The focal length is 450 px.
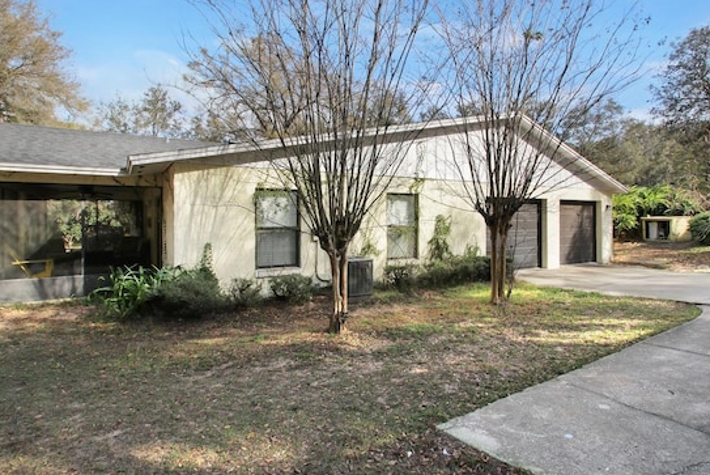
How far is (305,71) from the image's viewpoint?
18.5ft

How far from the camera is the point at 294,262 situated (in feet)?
30.9

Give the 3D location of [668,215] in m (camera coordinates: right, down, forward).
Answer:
(14.56, -1.03, 20.10)

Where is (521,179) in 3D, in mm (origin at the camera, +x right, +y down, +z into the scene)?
(2811, -973, 7435)

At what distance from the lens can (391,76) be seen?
5818 millimetres

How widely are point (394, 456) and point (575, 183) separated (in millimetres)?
12988

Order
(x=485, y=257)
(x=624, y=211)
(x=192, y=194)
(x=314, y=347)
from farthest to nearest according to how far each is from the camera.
(x=624, y=211)
(x=485, y=257)
(x=192, y=194)
(x=314, y=347)

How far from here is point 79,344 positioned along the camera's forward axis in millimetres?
6108

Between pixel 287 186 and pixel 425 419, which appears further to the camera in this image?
pixel 287 186

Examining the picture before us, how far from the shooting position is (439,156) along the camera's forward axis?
11173 millimetres

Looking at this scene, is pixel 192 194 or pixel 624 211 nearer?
pixel 192 194

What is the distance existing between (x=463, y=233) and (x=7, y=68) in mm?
22412

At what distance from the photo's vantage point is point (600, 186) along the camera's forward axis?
563 inches

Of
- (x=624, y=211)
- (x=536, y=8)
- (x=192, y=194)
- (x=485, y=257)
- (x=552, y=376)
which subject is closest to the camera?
(x=552, y=376)

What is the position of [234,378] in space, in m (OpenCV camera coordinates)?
(-1.21, 1.42, 4.58)

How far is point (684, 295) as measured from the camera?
8179 mm

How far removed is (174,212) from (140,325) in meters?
2.08

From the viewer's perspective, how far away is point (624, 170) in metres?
31.6

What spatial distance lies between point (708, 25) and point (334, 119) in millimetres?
26980

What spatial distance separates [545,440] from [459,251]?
8664mm

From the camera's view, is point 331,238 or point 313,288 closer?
point 331,238

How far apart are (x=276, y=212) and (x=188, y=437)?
20.3 ft

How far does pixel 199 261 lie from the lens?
834 centimetres
